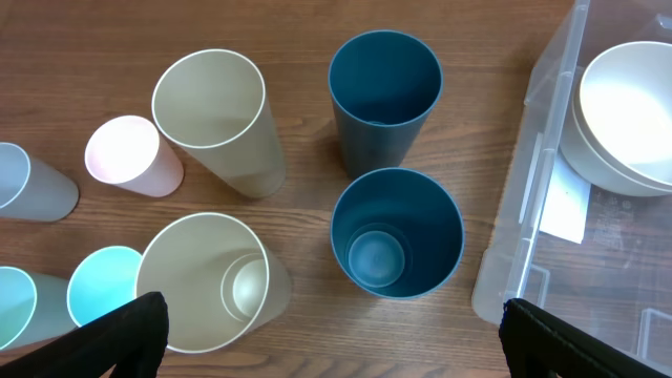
**Would nudging the light blue cup @ (101, 287) a little to the left in the camera's view make the gap between the light blue cup @ (101, 287) and the gripper smaller or larger?**
larger

**Which side edge of the frame is the light blue cup @ (101, 287) closest to: left or right?**
left

**A horizontal line sweeps down the photo from the top edge. Which of the light blue cup @ (101, 287) or the pink cup @ (131, 161) does it touch first?**
the pink cup

